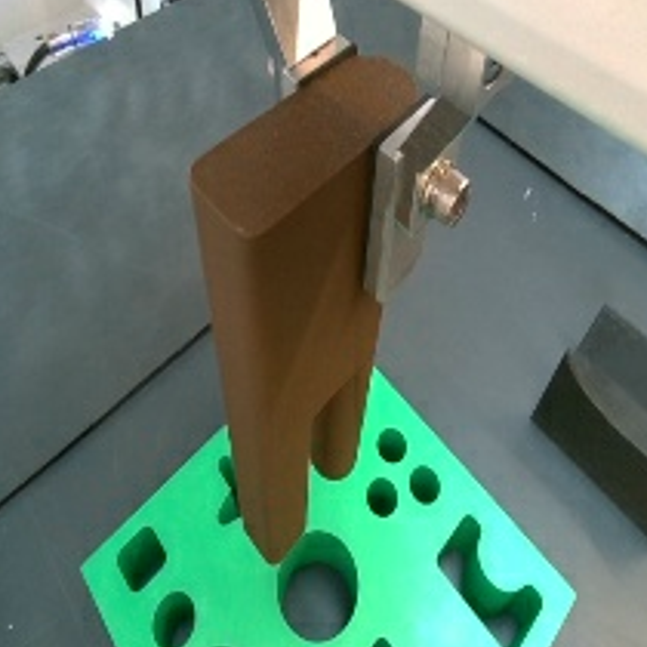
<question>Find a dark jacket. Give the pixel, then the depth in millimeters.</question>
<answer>Dark jacket not found</answer>
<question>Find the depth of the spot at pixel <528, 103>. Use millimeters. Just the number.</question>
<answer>598</answer>
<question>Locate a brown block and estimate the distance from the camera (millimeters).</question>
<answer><300, 303>, 125 mm</answer>
